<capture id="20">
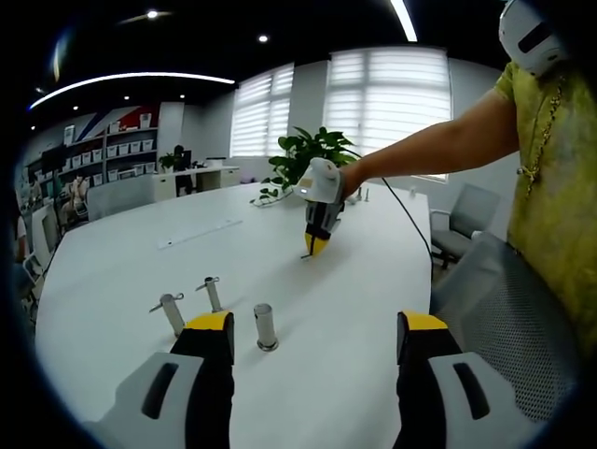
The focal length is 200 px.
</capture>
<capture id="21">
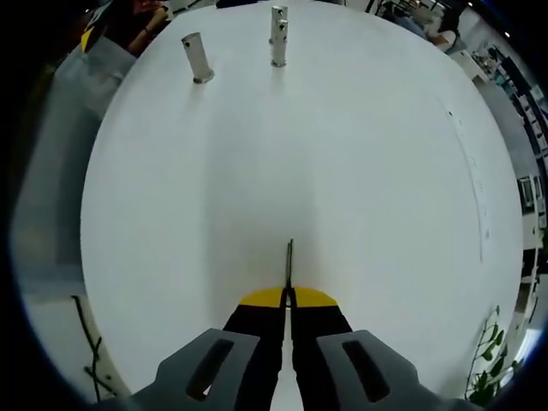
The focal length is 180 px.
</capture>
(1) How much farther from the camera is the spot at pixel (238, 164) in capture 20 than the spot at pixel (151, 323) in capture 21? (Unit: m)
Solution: 3.69 meters
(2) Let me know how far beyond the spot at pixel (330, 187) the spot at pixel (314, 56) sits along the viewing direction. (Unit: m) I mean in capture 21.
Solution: 0.03 meters
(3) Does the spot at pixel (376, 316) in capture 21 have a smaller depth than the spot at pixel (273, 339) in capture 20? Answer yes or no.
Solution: yes
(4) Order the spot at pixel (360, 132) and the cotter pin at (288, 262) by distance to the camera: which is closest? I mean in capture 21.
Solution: the cotter pin at (288, 262)
